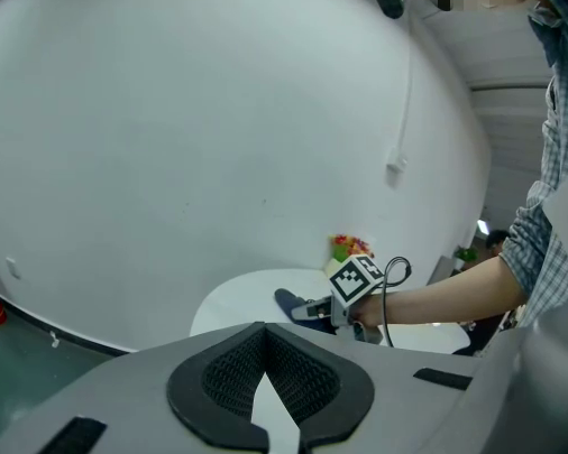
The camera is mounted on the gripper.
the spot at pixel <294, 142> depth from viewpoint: 0.550 m
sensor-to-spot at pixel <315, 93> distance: 0.524 m
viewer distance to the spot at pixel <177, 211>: 0.475 m
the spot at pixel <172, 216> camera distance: 0.472 m
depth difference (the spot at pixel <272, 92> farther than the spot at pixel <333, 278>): 0.191 m
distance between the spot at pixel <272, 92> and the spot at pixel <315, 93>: 0.159 m
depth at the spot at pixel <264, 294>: 0.428 m
